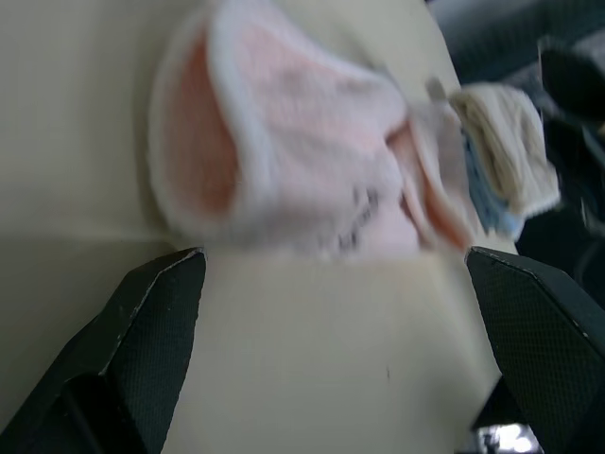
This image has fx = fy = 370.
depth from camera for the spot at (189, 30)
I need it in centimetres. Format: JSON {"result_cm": 10.0}
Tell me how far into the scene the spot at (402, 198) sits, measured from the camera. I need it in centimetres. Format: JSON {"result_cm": 20.6}
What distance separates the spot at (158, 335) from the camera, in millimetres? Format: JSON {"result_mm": 69}
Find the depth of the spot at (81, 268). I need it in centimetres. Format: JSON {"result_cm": 7.8}
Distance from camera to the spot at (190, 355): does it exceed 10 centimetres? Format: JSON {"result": false}
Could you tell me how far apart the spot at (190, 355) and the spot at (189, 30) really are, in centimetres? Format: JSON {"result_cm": 8.4}
